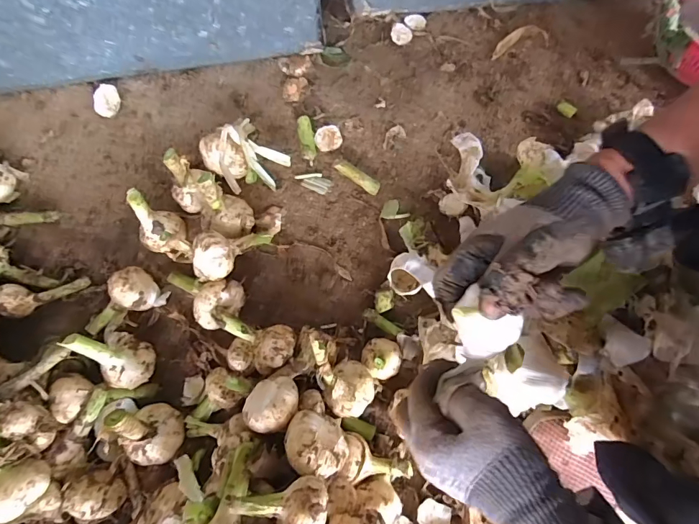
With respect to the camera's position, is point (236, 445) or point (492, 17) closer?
point (236, 445)

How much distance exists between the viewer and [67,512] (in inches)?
15.63

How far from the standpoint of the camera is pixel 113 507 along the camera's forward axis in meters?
0.41

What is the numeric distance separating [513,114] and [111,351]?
1.902 feet

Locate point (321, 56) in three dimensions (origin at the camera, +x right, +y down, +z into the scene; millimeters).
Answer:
(-41, -298, 596)

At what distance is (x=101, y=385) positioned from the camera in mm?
441

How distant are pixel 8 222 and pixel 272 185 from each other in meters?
0.33

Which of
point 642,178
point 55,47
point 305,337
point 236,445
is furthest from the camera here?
point 55,47

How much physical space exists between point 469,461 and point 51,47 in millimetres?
654

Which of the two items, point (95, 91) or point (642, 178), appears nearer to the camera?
point (642, 178)

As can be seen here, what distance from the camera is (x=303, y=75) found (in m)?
0.59

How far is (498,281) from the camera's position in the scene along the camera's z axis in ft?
0.88

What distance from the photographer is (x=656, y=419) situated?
0.37 m

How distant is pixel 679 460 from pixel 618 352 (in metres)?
0.10

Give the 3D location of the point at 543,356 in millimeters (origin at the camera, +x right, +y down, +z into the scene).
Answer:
(178, 87, 377)

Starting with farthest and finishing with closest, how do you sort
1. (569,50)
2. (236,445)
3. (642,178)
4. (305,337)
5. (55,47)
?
(569,50), (55,47), (305,337), (236,445), (642,178)

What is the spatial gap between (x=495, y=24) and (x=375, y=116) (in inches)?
9.35

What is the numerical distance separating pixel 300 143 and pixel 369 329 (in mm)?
267

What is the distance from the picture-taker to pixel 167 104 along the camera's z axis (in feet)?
1.91

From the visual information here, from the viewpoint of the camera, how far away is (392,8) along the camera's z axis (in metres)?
0.60

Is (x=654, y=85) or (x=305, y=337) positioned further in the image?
(x=654, y=85)

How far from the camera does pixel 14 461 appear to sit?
1.214 ft

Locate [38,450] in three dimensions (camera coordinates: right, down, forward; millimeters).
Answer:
(-292, 177, 385)
